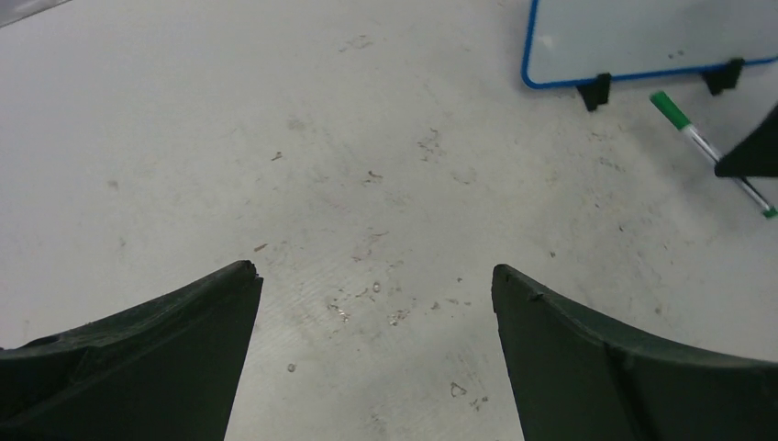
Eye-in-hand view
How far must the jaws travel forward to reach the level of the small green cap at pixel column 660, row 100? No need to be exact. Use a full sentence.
The small green cap at pixel column 660, row 100 lies ahead of the gripper tips, along the gripper axis, by 24 cm.
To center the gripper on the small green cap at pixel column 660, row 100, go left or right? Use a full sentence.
To line up with the small green cap at pixel column 660, row 100, the gripper must shift right.
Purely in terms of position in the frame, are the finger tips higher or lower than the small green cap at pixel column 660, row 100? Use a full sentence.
The finger tips are lower in the frame.
